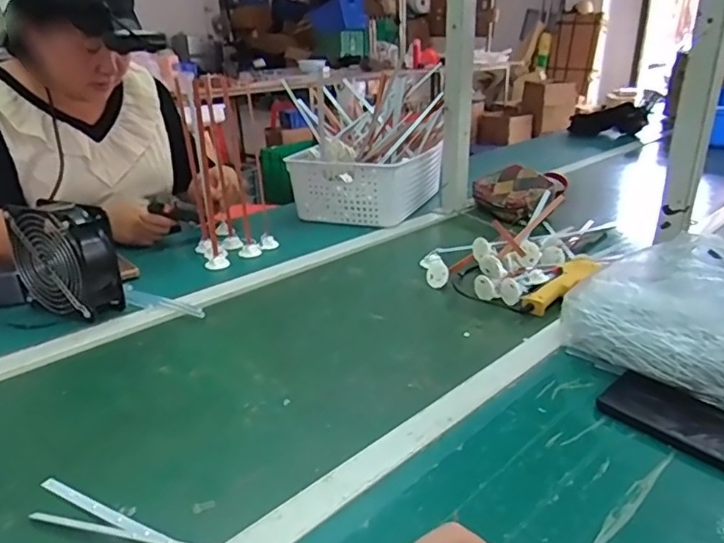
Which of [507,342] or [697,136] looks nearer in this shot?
[507,342]

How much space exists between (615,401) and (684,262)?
176 millimetres

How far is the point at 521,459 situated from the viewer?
50.3cm

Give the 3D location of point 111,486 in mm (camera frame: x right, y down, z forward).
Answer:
(-222, 192, 502)

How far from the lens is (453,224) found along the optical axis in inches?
46.18

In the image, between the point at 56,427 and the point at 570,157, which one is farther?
the point at 570,157

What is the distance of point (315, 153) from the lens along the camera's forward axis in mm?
1260

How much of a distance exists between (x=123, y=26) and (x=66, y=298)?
0.510 metres

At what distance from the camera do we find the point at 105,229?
0.783 m

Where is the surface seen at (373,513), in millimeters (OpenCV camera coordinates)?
(9, 198, 451)

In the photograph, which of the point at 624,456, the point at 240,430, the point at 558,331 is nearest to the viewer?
the point at 624,456

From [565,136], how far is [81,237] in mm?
1939

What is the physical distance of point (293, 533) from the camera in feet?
1.425

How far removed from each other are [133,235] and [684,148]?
37.07 inches

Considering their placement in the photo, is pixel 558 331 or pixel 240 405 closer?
pixel 240 405

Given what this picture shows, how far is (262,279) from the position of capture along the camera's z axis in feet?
2.998

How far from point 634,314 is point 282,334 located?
0.435 metres

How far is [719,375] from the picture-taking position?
1.790 feet

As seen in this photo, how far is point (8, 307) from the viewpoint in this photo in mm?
854

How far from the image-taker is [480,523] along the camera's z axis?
443 mm

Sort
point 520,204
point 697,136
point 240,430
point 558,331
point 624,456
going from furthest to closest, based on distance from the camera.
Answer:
1. point 520,204
2. point 697,136
3. point 558,331
4. point 240,430
5. point 624,456

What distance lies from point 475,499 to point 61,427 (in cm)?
42.4

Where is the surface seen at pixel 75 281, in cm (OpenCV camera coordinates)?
(-38.2, 1.5, 77.3)
